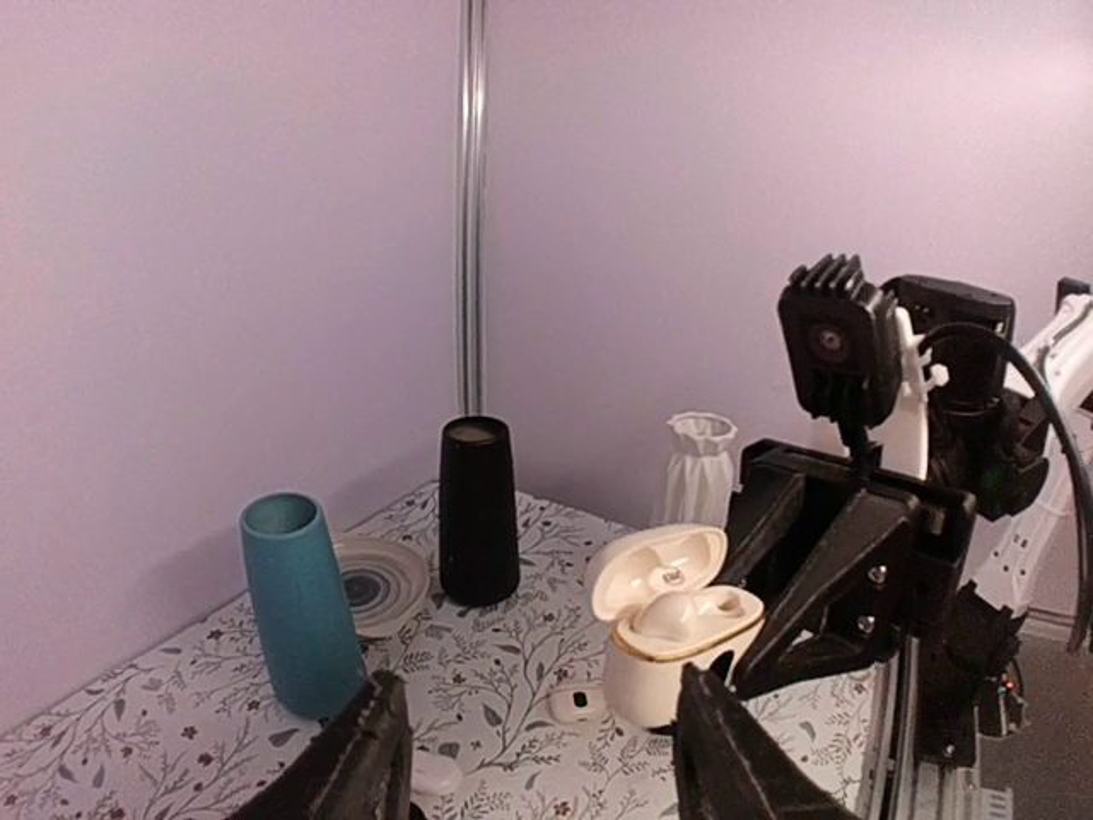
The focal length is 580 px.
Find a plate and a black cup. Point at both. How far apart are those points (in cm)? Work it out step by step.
Plate: at (385, 576), depth ≈ 68.2 cm
Black cup: at (480, 547), depth ≈ 62.6 cm
Difference in the image plane ≈ 13.8 cm
Depth difference = 68.2 - 62.6 = 5.6 cm
Distance = √(difference in the image plane² + depth difference²) = √(13.8² + 5.6²) = 14.9 cm
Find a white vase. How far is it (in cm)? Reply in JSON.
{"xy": [701, 479], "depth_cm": 55.7}
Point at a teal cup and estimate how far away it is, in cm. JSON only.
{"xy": [294, 579], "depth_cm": 42.1}
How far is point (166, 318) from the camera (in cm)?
50.1
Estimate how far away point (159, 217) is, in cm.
46.9
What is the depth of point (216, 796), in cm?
37.3
